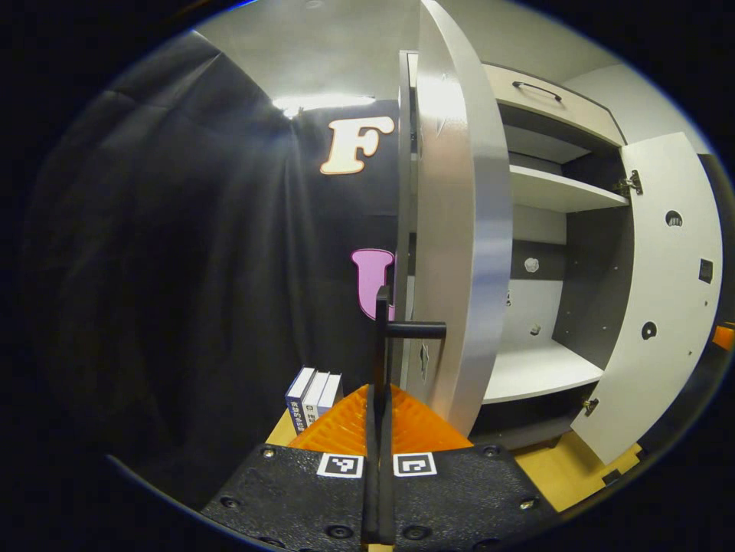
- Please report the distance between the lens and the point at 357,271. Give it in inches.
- about 24.2in
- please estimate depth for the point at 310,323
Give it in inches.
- about 26.2in
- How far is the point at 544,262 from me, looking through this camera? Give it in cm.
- about 33.3cm
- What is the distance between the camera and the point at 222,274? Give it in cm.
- about 58.7cm
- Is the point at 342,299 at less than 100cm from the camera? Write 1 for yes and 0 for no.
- 1
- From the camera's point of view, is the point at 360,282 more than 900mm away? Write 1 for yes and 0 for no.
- 0
